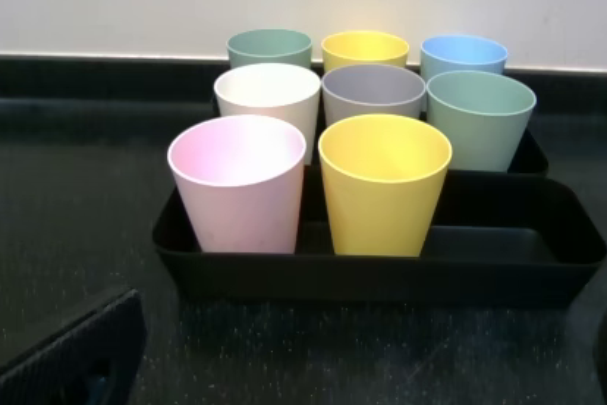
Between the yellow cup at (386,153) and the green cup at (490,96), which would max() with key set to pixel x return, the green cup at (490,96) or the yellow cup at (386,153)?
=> the green cup
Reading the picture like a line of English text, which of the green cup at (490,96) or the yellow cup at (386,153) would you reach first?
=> the yellow cup
